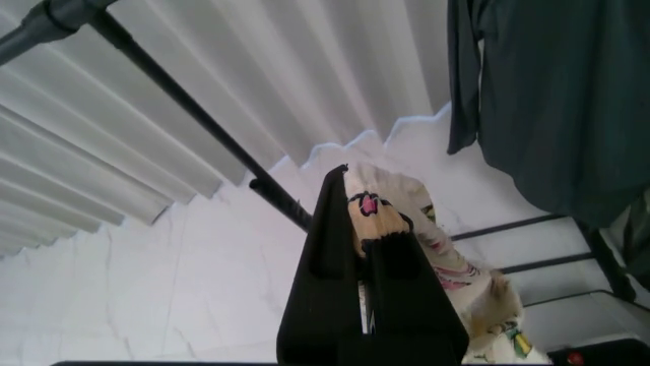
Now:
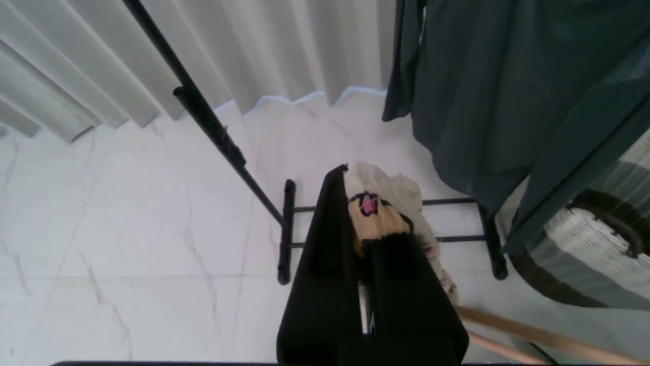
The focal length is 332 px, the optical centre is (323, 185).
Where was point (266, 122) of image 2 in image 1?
[323, 171]
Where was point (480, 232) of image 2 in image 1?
[585, 249]
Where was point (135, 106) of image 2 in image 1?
[201, 181]
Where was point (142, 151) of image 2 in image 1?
[214, 222]
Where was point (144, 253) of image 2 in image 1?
[234, 322]
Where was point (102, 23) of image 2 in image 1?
[164, 118]
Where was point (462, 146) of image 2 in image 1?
[551, 172]
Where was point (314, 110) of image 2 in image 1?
[367, 149]
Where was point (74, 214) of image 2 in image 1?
[166, 292]
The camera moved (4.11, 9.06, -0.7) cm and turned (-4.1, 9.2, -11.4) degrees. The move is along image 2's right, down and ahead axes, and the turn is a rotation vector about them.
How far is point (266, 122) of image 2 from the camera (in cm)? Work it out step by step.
In image 1: (323, 171)
Lens distortion: small
Corrected for the turn = (323, 171) rotated by (4.1, -9.2, 11.4) degrees = (275, 142)
Parallax in y = 142 - 122 = 20 px
Pixels from centre = 142 - 185 = -43 px
Depth = (focal length · move down - pixels from centre · move ahead) / parallax = (332 · 9.06 - (-43) · (-0.7)) / 20 = (3007.92 - 30.1) / 20 = 2977.82 / 20 = 148.9 cm
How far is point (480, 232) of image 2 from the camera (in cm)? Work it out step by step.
In image 1: (585, 249)
Lens distortion: small
Corrected for the turn = (585, 249) rotated by (4.1, -9.2, 11.4) degrees = (492, 259)
Parallax in y = 259 - 232 = 27 px
Pixels from centre = 259 - 185 = 74 px
Depth = (focal length · move down - pixels from centre · move ahead) / parallax = (332 · 9.06 - 74 · (-0.7)) / 27 = (3007.92 - (-51.8)) / 27 = 3059.72 / 27 = 113.3 cm
